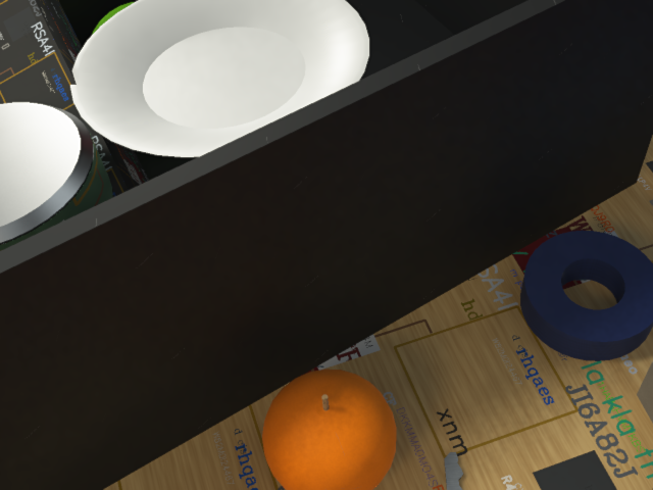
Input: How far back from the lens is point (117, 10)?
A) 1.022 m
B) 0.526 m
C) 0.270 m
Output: B) 0.526 m
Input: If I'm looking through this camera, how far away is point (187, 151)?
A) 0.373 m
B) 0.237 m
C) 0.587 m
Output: A) 0.373 m
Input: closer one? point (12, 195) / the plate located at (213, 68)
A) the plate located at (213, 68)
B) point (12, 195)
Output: B) point (12, 195)
